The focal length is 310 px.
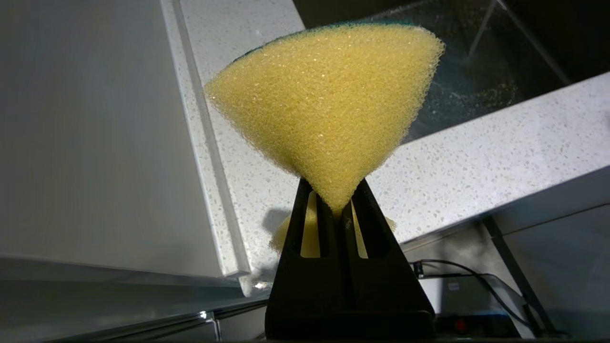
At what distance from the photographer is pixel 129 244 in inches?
6.05

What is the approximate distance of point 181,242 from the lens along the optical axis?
209 millimetres

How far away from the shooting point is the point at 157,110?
255 millimetres

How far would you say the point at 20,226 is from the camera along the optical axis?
102mm

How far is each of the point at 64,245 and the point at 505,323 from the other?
40.84 inches

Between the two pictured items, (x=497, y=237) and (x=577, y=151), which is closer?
(x=577, y=151)

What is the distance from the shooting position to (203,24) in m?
0.427

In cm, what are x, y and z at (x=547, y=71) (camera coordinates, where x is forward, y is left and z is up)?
(61.6, -48.2, 20.8)

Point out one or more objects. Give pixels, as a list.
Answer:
- yellow sponge (328, 104)

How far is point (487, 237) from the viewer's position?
3.640 ft

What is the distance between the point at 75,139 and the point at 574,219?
3.183 feet

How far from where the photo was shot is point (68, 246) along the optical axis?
11.7cm

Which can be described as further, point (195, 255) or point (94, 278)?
point (195, 255)

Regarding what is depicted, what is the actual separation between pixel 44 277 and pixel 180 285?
0.101 metres

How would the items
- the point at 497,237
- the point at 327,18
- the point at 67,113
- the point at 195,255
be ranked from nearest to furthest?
1. the point at 67,113
2. the point at 195,255
3. the point at 327,18
4. the point at 497,237

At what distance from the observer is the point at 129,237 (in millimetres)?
156

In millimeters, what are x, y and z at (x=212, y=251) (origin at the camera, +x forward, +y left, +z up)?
(260, 80, -65)
